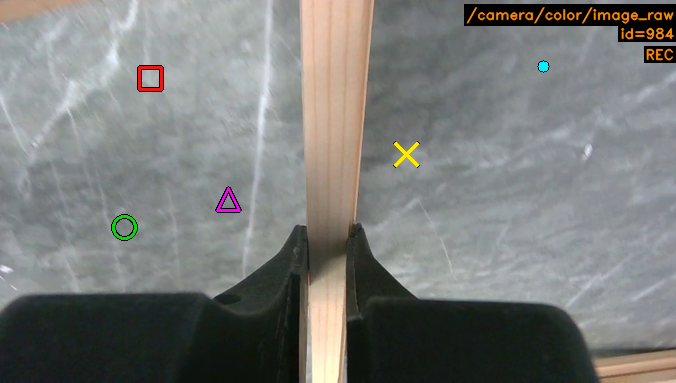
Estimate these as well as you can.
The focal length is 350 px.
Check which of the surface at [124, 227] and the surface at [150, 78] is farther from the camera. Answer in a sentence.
Out of the surface at [124, 227] and the surface at [150, 78], the one further from the camera is the surface at [124, 227].
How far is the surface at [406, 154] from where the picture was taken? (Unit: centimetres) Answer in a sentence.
The camera depth at the surface at [406, 154] is 16.5 centimetres.
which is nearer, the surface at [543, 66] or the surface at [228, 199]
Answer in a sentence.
Between the surface at [543, 66] and the surface at [228, 199], the one that comes first in depth is the surface at [543, 66].
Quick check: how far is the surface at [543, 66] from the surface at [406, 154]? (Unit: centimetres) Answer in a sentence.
Measured point to point, the surface at [543, 66] and the surface at [406, 154] are 6.6 centimetres apart.
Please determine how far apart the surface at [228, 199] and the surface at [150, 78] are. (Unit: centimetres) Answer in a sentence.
The distance from the surface at [228, 199] to the surface at [150, 78] is 6.7 centimetres.
